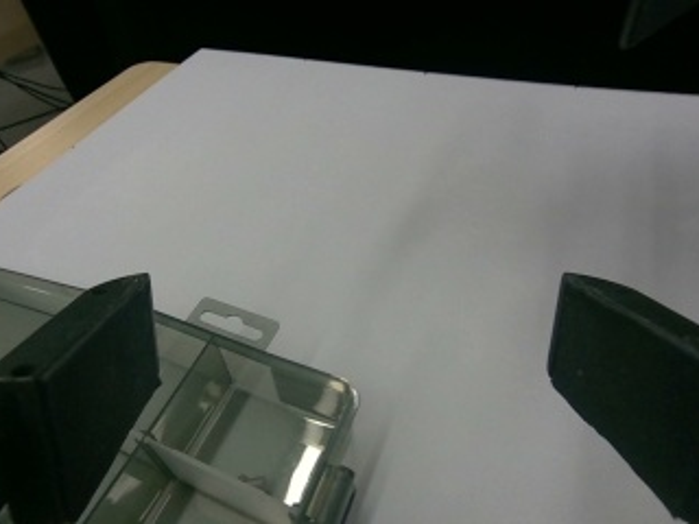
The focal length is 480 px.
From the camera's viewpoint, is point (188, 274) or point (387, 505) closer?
point (387, 505)

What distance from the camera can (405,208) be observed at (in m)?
0.313

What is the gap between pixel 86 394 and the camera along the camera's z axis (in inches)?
2.62

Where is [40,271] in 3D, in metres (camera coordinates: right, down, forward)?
(-0.194, 0.006, 0.283)

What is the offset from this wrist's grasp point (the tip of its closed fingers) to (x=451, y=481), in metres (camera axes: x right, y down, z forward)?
(0.039, 0.082, 0.082)

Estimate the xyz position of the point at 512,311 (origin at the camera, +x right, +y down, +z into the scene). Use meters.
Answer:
(0.084, 0.026, 0.253)

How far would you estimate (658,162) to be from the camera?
1.100ft

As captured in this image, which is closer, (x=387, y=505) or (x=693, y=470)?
(x=693, y=470)

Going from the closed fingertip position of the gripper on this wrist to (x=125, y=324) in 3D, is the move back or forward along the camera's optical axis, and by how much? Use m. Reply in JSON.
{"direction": "back", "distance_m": 0.036}

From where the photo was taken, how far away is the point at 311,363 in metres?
0.235

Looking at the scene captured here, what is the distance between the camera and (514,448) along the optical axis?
20.5 cm

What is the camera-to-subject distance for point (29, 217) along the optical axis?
321mm

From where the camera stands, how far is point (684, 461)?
0.229ft

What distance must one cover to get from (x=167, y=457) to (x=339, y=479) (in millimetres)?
63

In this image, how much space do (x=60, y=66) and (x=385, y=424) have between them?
51.47 inches

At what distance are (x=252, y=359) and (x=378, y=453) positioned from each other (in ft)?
0.222

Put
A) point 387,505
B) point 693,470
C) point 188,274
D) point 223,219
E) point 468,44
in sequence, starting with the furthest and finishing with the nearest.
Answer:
1. point 468,44
2. point 223,219
3. point 188,274
4. point 387,505
5. point 693,470

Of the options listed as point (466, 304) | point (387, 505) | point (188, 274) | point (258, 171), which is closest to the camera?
point (387, 505)

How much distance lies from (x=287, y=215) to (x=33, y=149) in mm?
273

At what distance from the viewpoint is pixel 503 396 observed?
0.221 m

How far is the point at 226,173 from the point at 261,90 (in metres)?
0.131

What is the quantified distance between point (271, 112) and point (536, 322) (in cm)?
27.9

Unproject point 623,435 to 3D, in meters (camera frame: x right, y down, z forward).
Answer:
(0.045, 0.029, 0.081)

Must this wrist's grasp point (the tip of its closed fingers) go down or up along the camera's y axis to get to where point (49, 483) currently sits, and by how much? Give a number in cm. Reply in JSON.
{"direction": "down", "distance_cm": 2.2}

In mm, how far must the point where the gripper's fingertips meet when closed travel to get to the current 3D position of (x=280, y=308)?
152

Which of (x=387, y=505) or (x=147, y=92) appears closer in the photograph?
(x=387, y=505)

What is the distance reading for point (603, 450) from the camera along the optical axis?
7.99 inches
